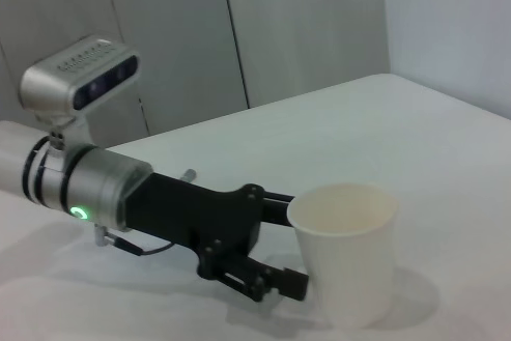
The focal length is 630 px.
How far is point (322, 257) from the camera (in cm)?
41.1
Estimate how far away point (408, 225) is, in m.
0.554
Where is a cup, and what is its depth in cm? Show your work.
Pixel: (343, 222)
Endpoints: (342, 183), (342, 328)
Apparent span = 328 − 183 = 145 px
Real span ≈ 10.1 cm
Distance from the camera = focal length × real span / apparent span = 630 × 10.1 / 145 = 43.9 cm
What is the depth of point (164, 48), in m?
1.725
